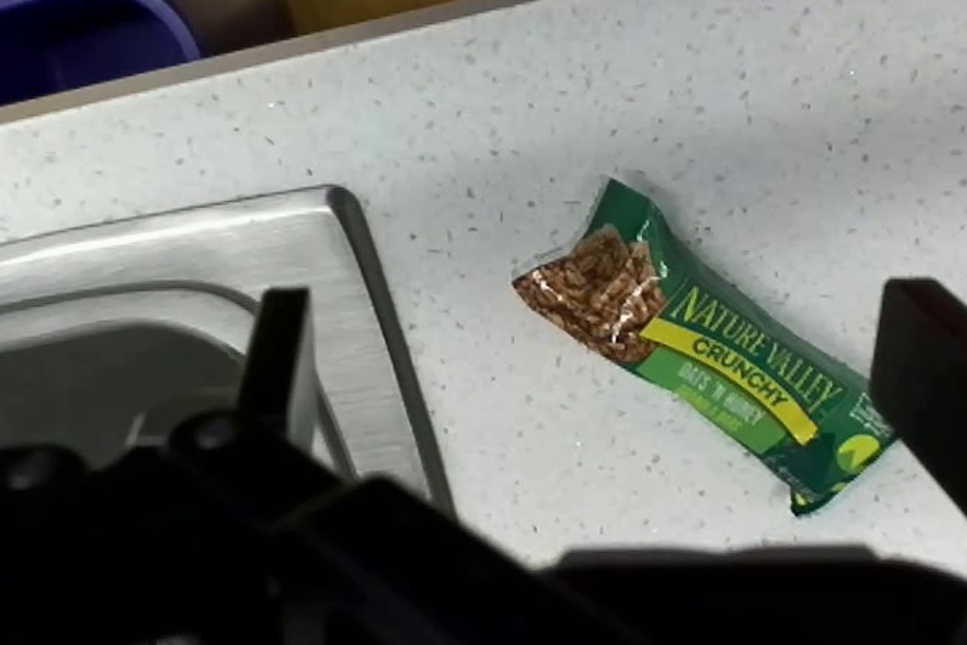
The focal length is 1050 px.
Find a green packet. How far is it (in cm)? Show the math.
Position in the image: (646, 306)
Endpoints: (578, 243), (856, 475)
Apparent size = √((856 − 578)² + (475 − 243)²) = 362 px
Physical size ≈ 11.9 cm
Distance from the camera = focal length × physical size ÷ apparent size = 1050 × 11.9 ÷ 362 = 34.5 cm
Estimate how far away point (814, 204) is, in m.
0.331
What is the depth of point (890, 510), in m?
0.369
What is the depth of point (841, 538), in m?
0.375
